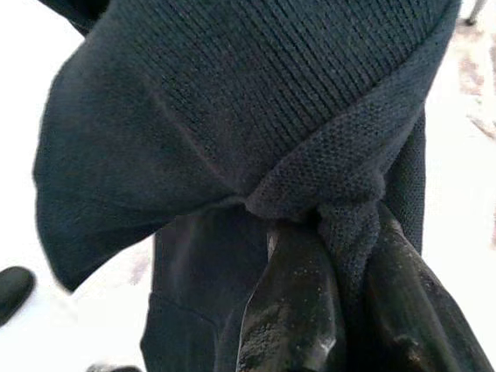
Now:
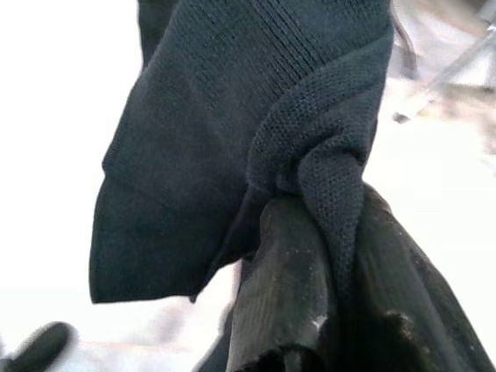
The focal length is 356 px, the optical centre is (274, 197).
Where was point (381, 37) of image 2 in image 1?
on the gripper
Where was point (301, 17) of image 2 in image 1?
moved
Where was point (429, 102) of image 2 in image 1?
hidden
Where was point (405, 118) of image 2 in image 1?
hidden
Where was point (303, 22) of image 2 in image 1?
moved
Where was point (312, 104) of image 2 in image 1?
moved
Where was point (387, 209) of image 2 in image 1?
on the gripper
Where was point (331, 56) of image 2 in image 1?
moved
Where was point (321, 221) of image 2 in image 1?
on the gripper
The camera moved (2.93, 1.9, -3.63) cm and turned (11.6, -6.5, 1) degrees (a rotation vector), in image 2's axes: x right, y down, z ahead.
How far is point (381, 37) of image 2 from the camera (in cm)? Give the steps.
In image 1: it moves with the camera, so can't triangulate
Depth by eye ≈ 7.4 cm
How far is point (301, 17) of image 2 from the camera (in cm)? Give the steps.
In image 1: it moved, so can't triangulate
Depth by eye ≈ 7.2 cm
